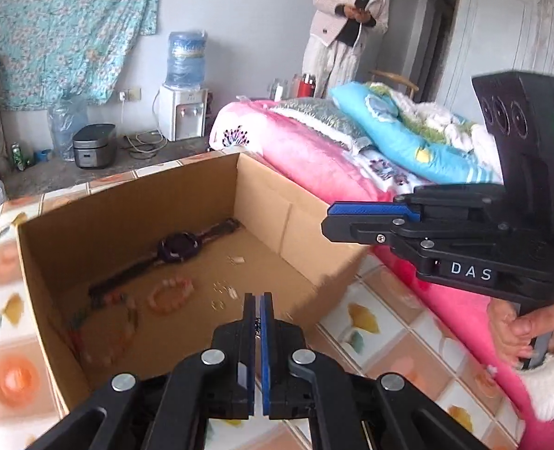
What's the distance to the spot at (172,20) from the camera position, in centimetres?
~144.6 centimetres
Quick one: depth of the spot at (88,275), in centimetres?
~28.8 centimetres
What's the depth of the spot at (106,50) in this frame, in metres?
~1.318 metres
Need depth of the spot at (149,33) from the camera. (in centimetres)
~141.6 centimetres
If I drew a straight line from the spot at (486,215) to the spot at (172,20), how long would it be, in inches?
~80.6 inches
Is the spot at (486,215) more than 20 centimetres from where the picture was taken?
nope
